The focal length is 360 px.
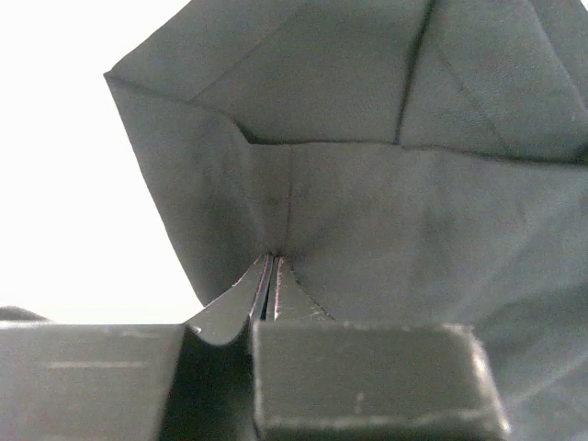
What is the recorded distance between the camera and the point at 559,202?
137 millimetres

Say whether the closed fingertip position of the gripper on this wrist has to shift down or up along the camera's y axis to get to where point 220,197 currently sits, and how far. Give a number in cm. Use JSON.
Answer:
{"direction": "up", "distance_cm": 2.7}

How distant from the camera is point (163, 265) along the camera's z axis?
6.68 inches

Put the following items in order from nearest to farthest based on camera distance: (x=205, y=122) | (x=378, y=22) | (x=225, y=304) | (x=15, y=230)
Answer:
1. (x=225, y=304)
2. (x=378, y=22)
3. (x=205, y=122)
4. (x=15, y=230)

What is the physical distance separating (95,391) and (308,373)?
18 mm

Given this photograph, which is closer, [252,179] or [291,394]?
[291,394]

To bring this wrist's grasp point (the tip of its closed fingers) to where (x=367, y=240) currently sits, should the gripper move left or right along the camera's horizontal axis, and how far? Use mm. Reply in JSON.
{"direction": "right", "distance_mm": 39}

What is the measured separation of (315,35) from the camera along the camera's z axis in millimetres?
117

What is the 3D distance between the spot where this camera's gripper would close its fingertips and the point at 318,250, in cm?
2.0

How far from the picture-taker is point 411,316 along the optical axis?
0.546ft

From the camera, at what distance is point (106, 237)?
163mm

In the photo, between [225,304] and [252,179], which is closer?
[225,304]

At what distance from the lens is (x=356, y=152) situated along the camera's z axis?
13.4cm

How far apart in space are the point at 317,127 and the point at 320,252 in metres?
0.05

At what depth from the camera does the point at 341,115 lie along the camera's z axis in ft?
0.42

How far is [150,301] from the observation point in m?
0.18

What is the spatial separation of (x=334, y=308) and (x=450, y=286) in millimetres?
52

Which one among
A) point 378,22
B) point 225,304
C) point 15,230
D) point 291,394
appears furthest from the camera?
point 15,230

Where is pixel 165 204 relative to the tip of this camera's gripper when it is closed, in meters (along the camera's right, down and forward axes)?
(-0.045, -0.025, 0.001)

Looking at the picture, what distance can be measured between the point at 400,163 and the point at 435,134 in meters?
0.02

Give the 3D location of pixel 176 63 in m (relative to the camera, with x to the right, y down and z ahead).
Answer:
(-0.038, -0.055, 0.124)

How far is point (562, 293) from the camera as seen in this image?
0.16 metres

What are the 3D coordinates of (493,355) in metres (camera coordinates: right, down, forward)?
(0.102, 0.064, 0.176)

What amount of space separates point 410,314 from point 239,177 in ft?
0.33

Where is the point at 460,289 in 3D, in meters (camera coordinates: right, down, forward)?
(0.076, 0.029, 0.157)

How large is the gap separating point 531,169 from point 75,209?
0.18 meters
